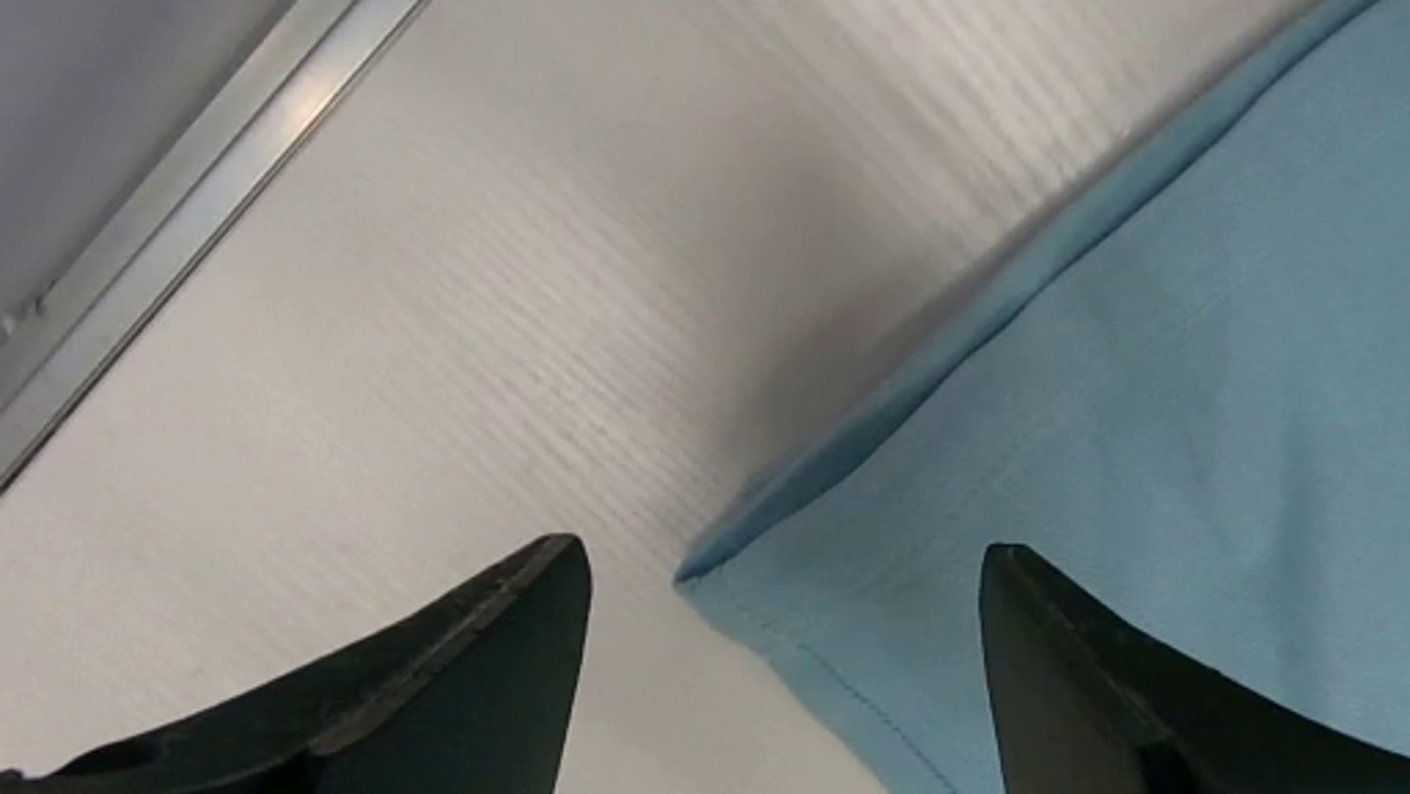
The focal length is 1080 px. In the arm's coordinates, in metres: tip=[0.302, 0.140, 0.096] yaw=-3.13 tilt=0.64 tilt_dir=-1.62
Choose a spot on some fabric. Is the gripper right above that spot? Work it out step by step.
Fabric: at (1339, 388)
Spot straight below the gripper: (782, 428)
Gap right in the picture ≈ 0.118 m
Gap up in the picture ≈ 0.009 m
Picture right, in the arm's axes = (cos(yaw), sin(yaw)) = (cos(-3.13), sin(-3.13)) = (-1.000, -0.012)
Picture up, in the arm's axes = (-sin(yaw), cos(yaw)) = (0.012, -1.000)
Move = gap right * picture right + gap up * picture up = 0.118 * (-1.000, -0.012) + 0.009 * (0.012, -1.000) = (-0.118, -0.010) m
Target = tip + move = (0.302, 0.140) + (-0.118, -0.010) = (0.184, 0.130) m
Length of the move = sqrt((-0.118)^2 + (-0.010)^2) = 0.118 m
Lined up (within 0.02 m)? 0.118 >= 0.02, so no
